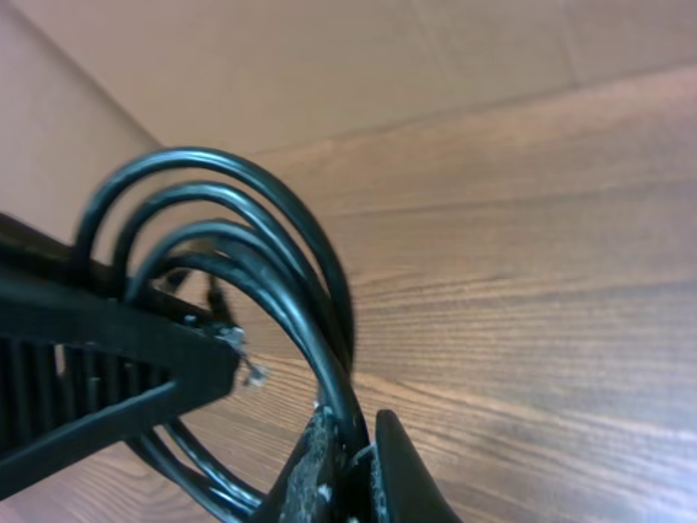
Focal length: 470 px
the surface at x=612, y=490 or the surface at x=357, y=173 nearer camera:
The surface at x=612, y=490
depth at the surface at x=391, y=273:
53.0 cm
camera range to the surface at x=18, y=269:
10.9 cm
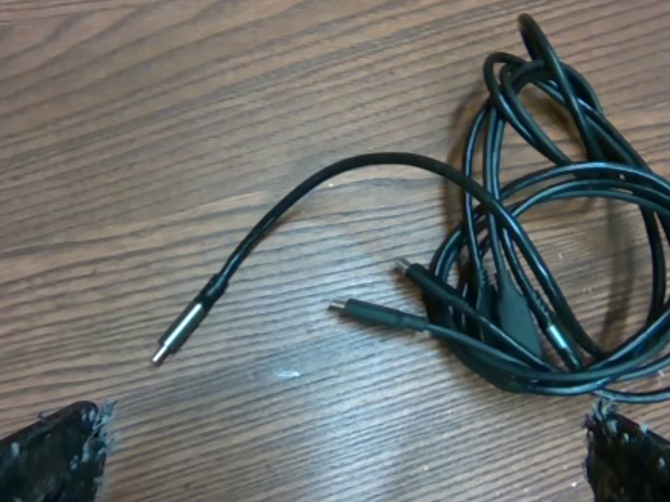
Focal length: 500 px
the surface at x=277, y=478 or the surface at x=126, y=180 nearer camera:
The surface at x=277, y=478
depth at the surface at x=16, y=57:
24.6 cm
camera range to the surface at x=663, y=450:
7.3 cm
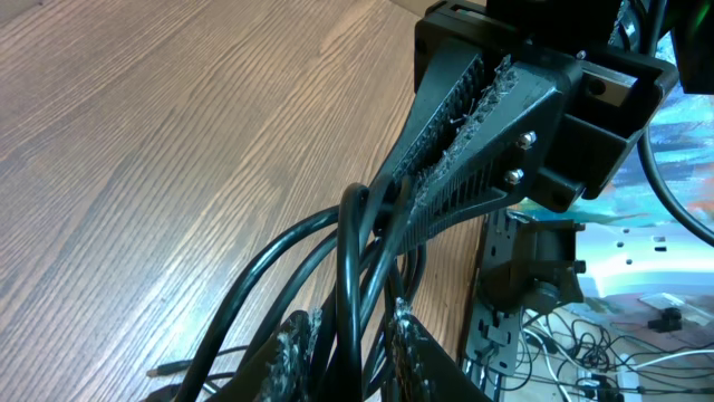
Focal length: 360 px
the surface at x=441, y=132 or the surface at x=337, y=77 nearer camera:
The surface at x=441, y=132
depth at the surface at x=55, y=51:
49.7 cm
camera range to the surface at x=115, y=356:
35.8 cm
